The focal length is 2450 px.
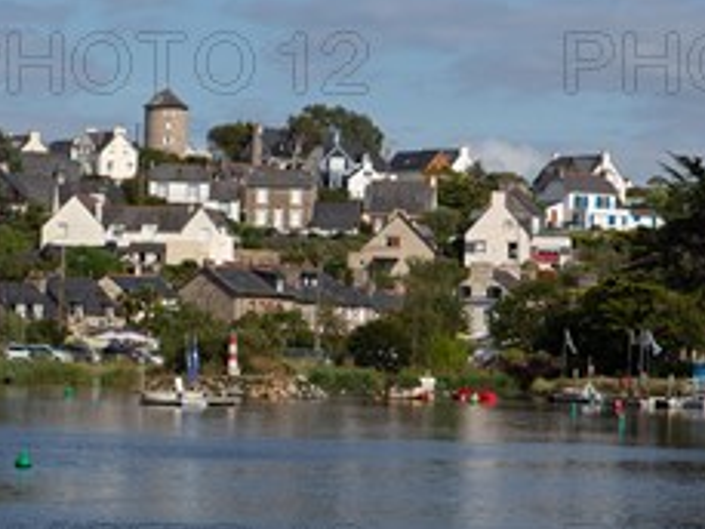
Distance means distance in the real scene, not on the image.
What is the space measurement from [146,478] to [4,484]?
19.6 ft

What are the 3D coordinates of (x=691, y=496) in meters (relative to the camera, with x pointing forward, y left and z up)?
(70.97, -9.79, -6.73)

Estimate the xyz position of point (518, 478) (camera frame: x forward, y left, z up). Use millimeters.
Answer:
(76042, -5166, -6651)

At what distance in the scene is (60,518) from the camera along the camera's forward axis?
56.3 meters

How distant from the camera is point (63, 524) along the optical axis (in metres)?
54.8

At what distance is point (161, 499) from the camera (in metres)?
62.7

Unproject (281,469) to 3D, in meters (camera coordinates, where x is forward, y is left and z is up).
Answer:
(77.18, 2.24, -6.48)

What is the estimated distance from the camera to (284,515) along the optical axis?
59.2 metres

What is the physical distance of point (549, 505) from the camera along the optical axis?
213ft

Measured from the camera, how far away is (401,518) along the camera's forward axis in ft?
195

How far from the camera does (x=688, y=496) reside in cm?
7097

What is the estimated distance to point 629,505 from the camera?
2616 inches

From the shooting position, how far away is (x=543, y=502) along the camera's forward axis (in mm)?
65904
